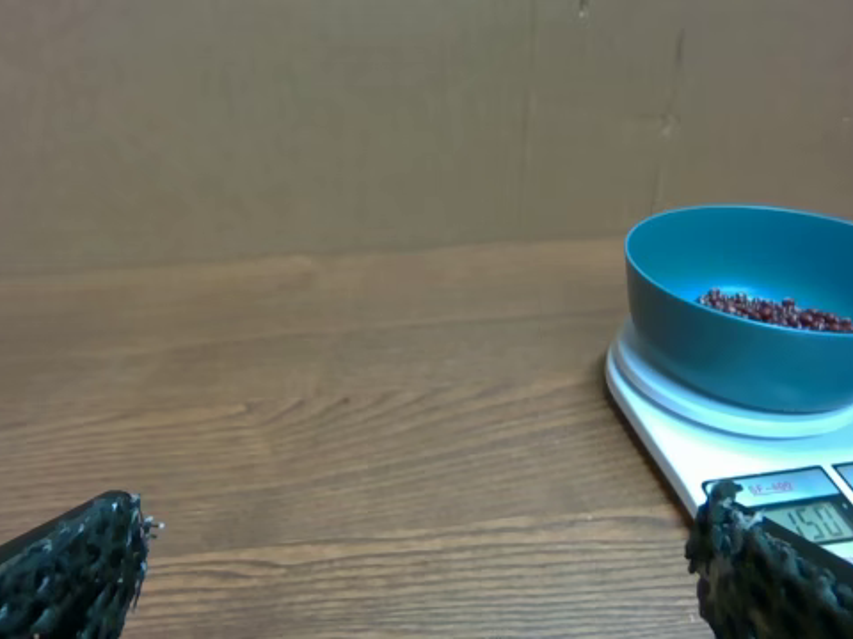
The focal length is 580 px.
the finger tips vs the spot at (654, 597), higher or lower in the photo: higher
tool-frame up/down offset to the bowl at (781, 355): down 64 mm
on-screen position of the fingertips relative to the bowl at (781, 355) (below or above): below
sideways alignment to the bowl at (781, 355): right 171 mm
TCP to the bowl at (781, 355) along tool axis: 170 mm
